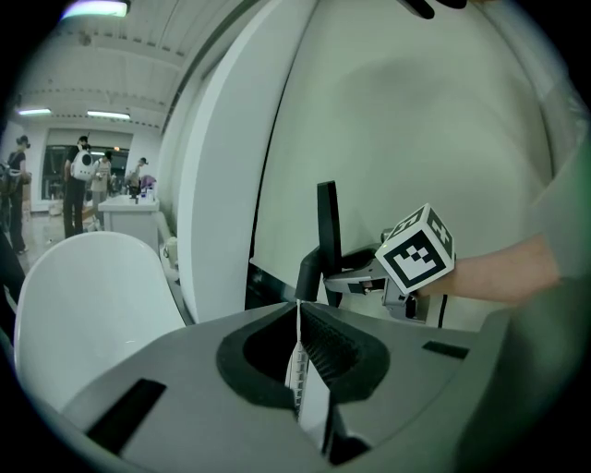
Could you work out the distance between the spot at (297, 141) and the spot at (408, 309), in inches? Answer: around 18 inches
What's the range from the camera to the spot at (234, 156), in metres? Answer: around 0.34 metres
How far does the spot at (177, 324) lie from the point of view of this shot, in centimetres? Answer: around 33 centimetres
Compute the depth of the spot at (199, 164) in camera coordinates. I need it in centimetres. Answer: around 28 centimetres
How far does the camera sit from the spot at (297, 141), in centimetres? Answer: around 35 centimetres
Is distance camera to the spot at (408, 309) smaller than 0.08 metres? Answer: no
